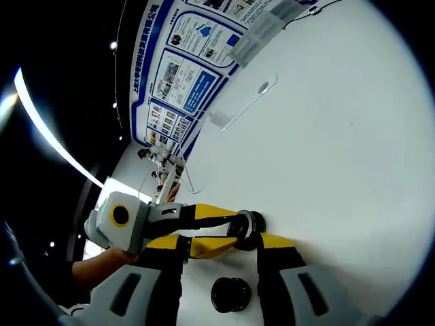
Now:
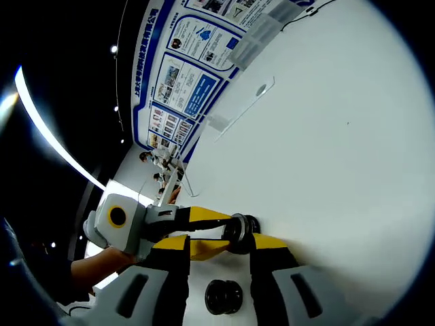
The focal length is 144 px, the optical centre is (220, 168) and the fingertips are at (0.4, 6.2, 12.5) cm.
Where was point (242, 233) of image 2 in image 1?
[249, 230]
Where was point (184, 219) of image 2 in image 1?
[189, 217]
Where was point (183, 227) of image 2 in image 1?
[187, 225]
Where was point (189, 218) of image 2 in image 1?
[194, 215]
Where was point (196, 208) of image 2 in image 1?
[202, 205]
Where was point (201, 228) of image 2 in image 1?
[206, 226]
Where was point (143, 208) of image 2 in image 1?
[145, 206]
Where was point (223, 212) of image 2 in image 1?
[229, 208]
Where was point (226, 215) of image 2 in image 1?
[232, 212]
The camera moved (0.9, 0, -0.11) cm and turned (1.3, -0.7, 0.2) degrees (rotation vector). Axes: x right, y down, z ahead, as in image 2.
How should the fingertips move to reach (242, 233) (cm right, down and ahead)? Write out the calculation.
Match in image 1: (249, 230)
Lens distortion: too large to triangulate
Depth by eye ≈ 12.0 cm
Right of the camera ≈ 2.0 cm
Down from the camera ≈ 5.9 cm
From the fingertips = (right, down, depth) − fingertips = (2.0, 5.9, 12.0) − (0.4, 6.2, 12.5) = (1.6, -0.3, -0.5) cm
Between the fingers? yes
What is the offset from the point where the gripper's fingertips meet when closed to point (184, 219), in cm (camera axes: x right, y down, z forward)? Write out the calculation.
Match in image 1: (189, 217)
Lens distortion: small
Without the rotation = (189, 217) rotated by (-1.3, 0.7, -0.2) degrees = (191, 221)
Parallax in x = 191 − 184 = 7 px, too small to triangulate
Depth by eye ≈ 15.3 cm
Right of the camera ≈ -4.1 cm
Down from the camera ≈ 5.8 cm
From the fingertips = (right, down, depth) − fingertips = (-4.1, 5.8, 15.3) − (0.4, 6.2, 12.5) = (-4.5, -0.4, 2.8) cm
Between the fingers? no
